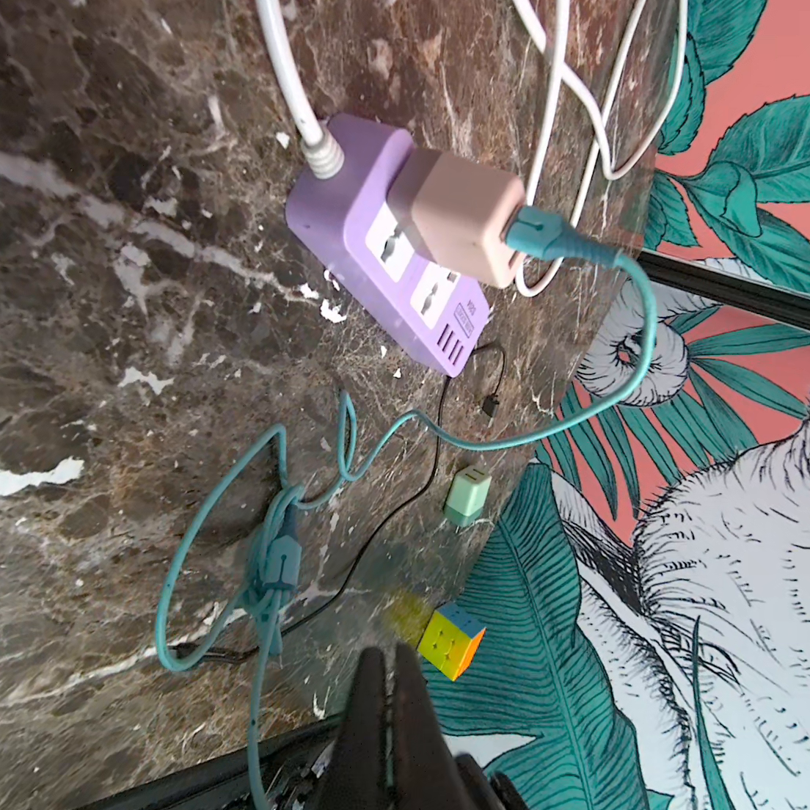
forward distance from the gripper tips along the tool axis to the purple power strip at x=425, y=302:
7 inches
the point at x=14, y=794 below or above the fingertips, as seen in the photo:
below
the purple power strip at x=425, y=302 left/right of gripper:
right
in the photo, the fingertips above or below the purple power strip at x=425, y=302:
below
